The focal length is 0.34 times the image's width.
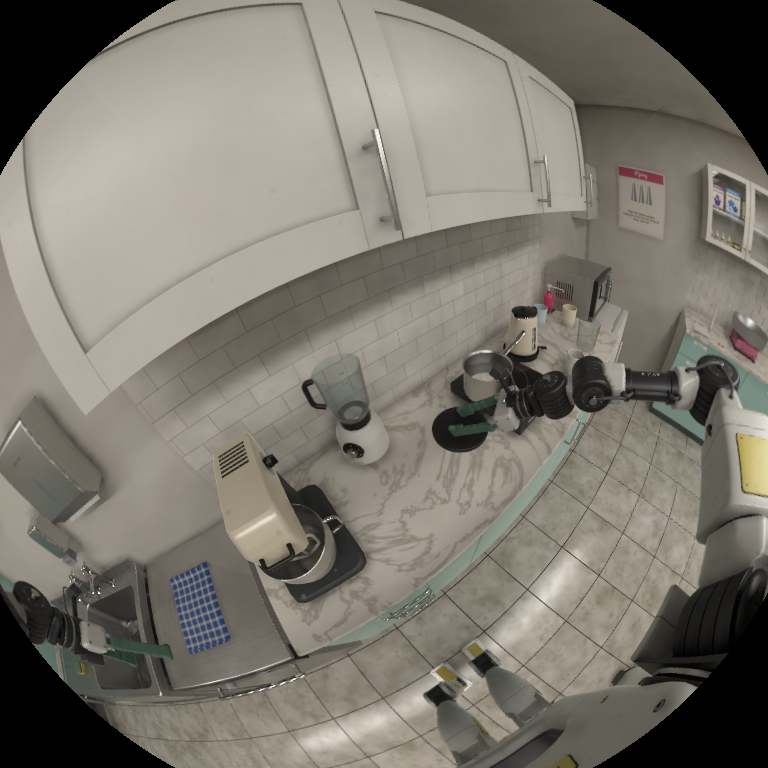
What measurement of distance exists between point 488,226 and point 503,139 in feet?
1.83

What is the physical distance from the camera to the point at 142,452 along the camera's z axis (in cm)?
53.9

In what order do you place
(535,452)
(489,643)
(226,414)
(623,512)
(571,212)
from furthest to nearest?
1. (571,212)
2. (623,512)
3. (489,643)
4. (535,452)
5. (226,414)

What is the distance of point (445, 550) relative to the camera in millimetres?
590

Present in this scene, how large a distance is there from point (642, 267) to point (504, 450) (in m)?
2.35

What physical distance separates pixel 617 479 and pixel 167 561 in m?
2.63

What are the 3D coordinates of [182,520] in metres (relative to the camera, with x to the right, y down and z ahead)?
(-0.765, 0.518, 0.698)

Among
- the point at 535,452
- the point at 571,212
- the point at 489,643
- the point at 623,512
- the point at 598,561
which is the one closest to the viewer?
the point at 535,452

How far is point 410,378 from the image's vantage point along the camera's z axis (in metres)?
1.07

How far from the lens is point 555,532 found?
46.63 inches

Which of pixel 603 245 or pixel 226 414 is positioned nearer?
pixel 226 414

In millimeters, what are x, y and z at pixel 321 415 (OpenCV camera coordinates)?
(-215, 108, 885)

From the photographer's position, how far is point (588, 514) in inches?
46.42

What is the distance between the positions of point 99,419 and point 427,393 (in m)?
1.17

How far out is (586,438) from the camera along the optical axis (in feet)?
5.22

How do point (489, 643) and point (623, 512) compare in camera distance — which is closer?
point (489, 643)

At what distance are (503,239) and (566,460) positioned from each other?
5.001 ft

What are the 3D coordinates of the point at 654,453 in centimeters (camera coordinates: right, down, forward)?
(214.6, 55.1, 124.2)

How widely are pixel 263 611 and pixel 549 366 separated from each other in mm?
1448

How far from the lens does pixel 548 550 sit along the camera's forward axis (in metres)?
1.12

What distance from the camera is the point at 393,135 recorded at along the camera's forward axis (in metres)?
0.30

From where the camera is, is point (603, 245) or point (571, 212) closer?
point (571, 212)

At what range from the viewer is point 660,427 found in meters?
1.36
